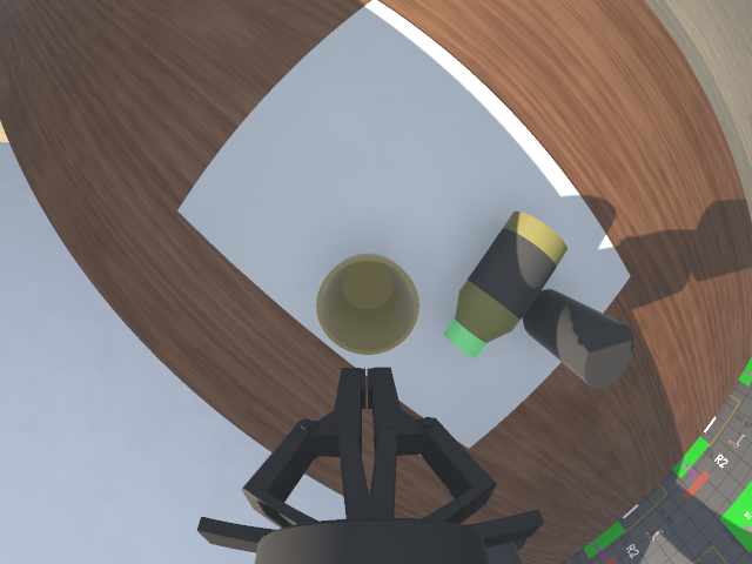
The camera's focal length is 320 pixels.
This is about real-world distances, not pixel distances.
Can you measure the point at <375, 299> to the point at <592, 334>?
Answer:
0.15 m
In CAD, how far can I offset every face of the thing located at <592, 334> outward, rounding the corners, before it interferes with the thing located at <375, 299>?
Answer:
0.10 m
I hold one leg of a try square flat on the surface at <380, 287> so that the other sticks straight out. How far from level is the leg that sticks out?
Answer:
90 degrees
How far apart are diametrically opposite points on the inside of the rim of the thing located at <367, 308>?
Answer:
0.05 m
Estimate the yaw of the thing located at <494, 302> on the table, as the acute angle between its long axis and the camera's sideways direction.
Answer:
56 degrees
